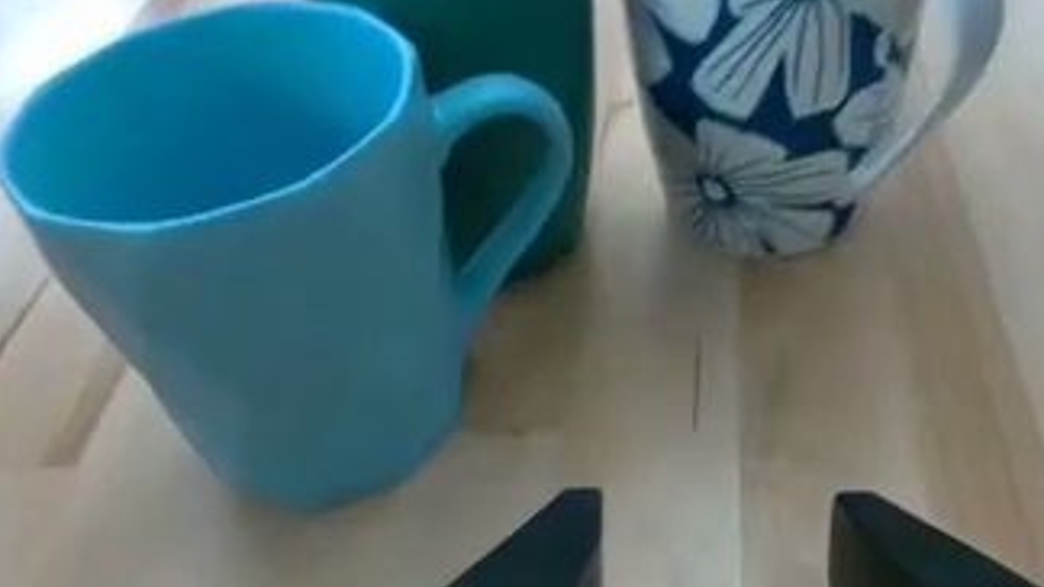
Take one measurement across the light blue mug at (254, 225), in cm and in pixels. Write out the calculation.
Real size ≈ 10.1 cm
Edges: (168, 411), (354, 10)
Apparent size = √((354 - 168)² + (411 - 10)²) = 442 px
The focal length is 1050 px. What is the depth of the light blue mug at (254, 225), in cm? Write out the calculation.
Depth = focal length · real size / apparent size = 1050 · 10.1 / 442 = 24.0 cm
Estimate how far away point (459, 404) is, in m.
0.279
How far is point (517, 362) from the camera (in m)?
0.294
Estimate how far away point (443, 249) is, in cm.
24.6
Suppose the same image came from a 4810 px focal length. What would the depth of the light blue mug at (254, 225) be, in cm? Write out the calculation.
Depth = focal length · real size / apparent size = 4810 · 10.1 / 442 = 109.9 cm
